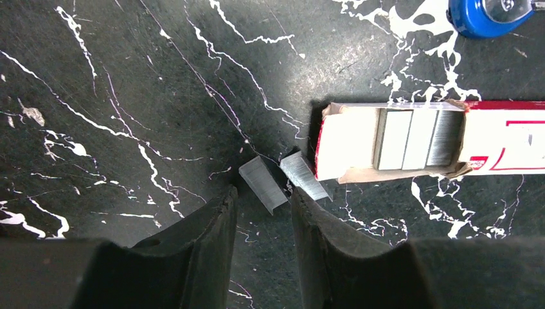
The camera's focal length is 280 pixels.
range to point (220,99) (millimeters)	128
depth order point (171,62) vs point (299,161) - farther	point (299,161)
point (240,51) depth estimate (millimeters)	120
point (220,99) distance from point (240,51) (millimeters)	23
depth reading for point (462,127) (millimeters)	128
